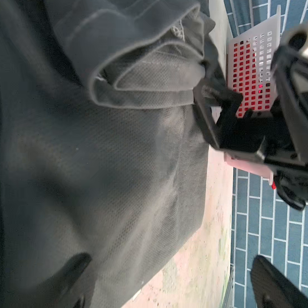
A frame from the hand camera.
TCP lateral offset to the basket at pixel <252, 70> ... Right: 189 millimetres
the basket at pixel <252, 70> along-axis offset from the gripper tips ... 394 millimetres
